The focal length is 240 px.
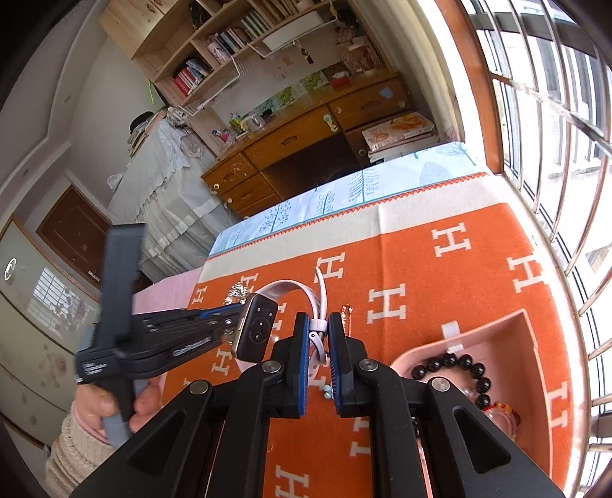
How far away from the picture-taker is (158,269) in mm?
1876

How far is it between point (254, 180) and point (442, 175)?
108.5cm

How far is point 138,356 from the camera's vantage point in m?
0.10

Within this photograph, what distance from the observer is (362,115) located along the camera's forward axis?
2.798 ft

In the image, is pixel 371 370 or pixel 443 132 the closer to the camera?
pixel 371 370

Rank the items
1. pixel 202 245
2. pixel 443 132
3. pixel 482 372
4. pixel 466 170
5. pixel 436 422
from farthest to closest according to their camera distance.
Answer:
pixel 202 245
pixel 443 132
pixel 466 170
pixel 482 372
pixel 436 422

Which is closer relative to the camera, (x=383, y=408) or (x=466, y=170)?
(x=383, y=408)

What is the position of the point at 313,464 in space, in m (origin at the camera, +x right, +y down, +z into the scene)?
(-0.002, 0.214, 0.182)

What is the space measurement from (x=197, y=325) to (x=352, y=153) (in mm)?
1185

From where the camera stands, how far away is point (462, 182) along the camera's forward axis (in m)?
0.29

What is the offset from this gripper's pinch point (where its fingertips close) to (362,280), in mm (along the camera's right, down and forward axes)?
(59, -14, 166)

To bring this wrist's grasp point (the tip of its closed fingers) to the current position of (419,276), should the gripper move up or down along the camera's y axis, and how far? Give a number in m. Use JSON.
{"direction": "up", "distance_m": 0.022}

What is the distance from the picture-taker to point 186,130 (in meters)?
1.18

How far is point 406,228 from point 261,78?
150.2 cm

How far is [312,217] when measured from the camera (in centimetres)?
44.3

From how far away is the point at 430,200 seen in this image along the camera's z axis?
30.9 centimetres

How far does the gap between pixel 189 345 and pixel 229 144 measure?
57.16 inches

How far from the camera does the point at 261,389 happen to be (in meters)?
0.07

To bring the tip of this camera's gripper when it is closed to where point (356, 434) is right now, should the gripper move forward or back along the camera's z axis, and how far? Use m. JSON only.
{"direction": "forward", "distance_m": 0.057}

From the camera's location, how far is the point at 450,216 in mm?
274

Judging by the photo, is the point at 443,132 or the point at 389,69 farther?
the point at 389,69

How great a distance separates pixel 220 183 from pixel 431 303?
132.4 cm

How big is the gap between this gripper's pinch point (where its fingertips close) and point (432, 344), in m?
0.10

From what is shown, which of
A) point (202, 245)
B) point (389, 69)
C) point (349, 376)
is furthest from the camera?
point (202, 245)

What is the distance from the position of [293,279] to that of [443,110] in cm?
53.9

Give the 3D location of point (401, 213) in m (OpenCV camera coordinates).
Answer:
(0.127, -0.074, 0.325)

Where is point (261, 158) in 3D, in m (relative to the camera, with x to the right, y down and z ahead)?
(-0.284, -0.540, 1.098)
